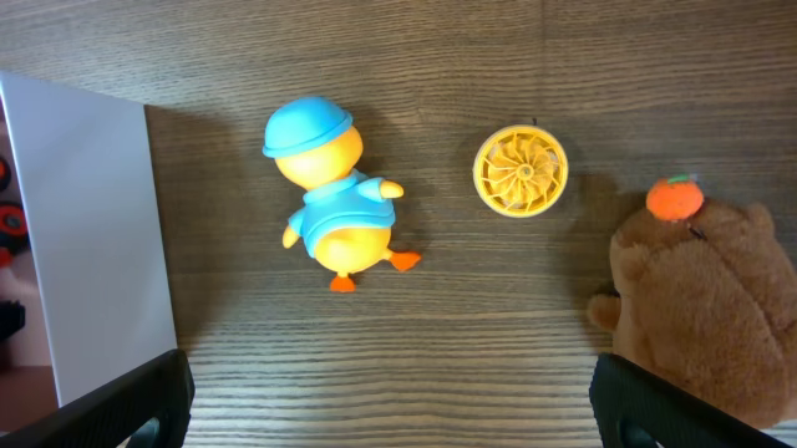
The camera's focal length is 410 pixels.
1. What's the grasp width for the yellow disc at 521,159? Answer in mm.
It's about 51 mm across.
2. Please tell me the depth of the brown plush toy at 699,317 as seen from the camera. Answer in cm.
I'd estimate 17.7 cm.
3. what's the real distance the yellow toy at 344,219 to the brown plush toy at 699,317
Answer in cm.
Best guess: 17.3 cm.
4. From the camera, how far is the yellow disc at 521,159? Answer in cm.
22.3 cm, roughly.
